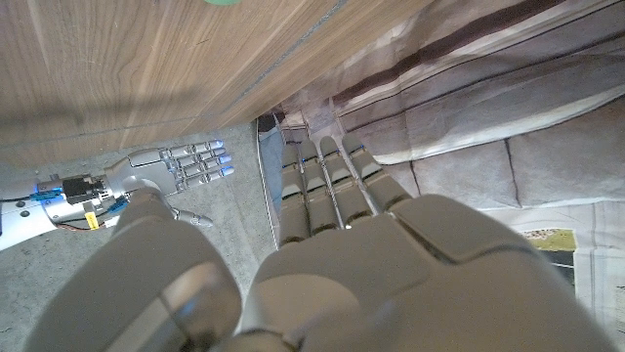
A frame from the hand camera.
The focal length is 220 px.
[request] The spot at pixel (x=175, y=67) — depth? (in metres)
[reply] 0.373
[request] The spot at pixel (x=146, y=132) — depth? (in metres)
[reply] 0.667
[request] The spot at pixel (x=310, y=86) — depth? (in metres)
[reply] 0.761
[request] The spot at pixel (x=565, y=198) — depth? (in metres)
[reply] 0.413
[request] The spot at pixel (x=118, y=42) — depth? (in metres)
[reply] 0.273
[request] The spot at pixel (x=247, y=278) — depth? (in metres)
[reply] 0.981
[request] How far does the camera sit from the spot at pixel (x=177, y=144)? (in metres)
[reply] 0.876
